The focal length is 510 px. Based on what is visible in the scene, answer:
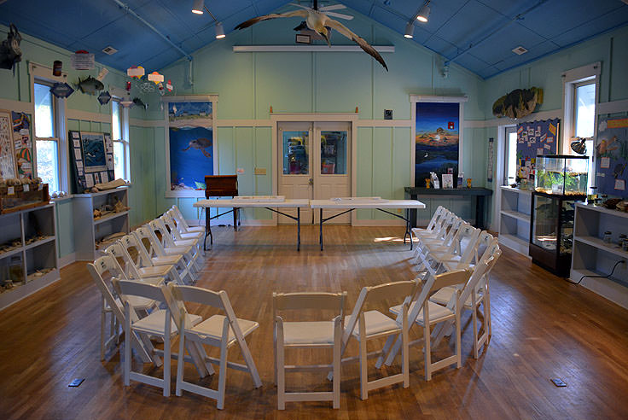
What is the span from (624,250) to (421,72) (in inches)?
257

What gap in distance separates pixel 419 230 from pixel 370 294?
16.9 ft

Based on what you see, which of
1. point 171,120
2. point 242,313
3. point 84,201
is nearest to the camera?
point 242,313

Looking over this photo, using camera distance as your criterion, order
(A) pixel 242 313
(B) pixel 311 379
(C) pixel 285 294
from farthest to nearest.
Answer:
1. (A) pixel 242 313
2. (B) pixel 311 379
3. (C) pixel 285 294

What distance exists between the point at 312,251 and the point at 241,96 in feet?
14.5

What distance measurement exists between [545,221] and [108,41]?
7.24m

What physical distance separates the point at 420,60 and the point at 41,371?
9689 millimetres

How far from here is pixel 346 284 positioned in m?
6.67

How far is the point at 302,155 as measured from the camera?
11.6 m

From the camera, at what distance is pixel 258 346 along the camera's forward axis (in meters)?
4.56

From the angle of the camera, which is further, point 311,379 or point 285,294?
point 311,379

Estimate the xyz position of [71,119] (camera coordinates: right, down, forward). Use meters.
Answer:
(-3.73, -1.38, 7.79)

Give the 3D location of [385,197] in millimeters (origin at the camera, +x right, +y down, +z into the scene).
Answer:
(1621, -282, 11547)

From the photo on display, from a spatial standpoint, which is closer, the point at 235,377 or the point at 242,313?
the point at 235,377

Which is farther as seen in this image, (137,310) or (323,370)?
(137,310)

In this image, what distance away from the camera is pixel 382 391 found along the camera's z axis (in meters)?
3.73

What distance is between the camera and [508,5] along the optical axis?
730 cm

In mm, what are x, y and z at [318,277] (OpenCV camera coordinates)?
(65, 934, 7074)

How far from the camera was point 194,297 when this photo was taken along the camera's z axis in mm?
3434

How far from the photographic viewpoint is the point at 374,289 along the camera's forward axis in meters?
3.38

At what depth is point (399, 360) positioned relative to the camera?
426cm

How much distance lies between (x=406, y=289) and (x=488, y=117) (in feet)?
28.1

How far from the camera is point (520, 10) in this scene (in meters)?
7.30
